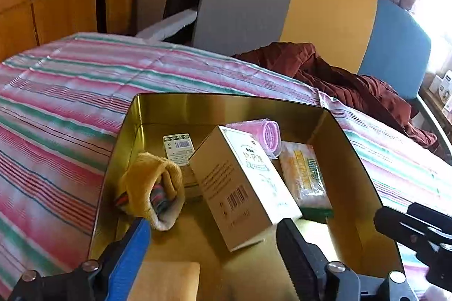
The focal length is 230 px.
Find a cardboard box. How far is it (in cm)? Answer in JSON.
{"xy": [247, 197], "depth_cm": 16.4}
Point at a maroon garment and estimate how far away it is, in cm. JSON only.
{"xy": [367, 94], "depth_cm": 48.5}
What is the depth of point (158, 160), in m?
0.17
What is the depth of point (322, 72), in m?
0.54
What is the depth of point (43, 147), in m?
0.25
